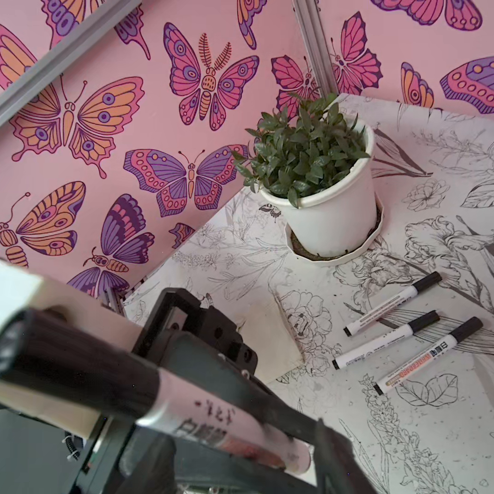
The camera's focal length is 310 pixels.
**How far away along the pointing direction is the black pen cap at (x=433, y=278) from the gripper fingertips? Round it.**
Approx. 29 centimetres

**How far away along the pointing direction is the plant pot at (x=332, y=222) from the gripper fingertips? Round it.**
Approx. 35 centimetres

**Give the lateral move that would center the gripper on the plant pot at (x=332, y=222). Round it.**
Right by 13 centimetres

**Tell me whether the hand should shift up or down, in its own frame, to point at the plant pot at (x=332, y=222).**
Down

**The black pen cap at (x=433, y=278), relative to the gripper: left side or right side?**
Right

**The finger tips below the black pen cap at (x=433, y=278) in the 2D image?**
Yes

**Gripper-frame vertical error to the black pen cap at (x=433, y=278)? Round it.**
Down by 10 centimetres

